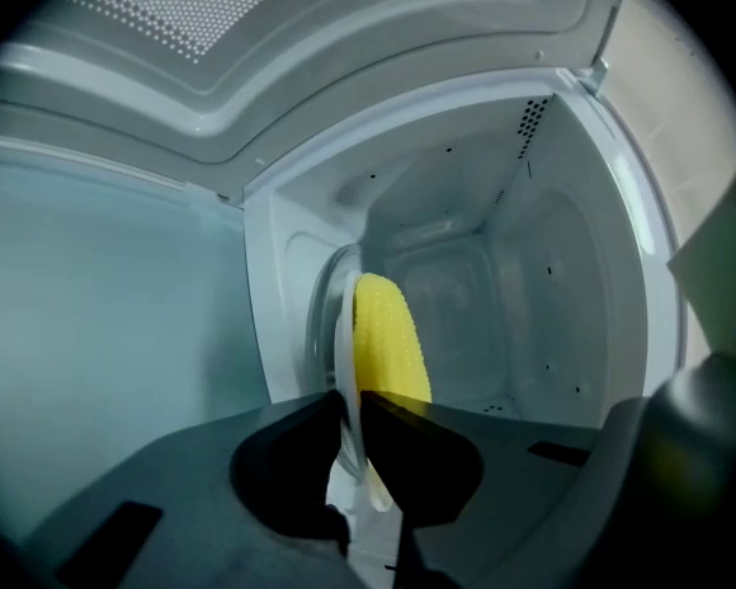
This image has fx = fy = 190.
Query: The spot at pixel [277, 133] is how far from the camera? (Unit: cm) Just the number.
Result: 7.5
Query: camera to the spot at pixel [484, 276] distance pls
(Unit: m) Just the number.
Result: 0.273
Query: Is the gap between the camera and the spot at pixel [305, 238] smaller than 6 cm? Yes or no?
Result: no
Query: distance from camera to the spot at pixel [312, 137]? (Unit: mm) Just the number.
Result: 83
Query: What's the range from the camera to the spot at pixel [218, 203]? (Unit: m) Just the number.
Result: 0.104
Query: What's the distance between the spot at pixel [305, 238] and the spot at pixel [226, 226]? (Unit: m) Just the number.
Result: 0.058
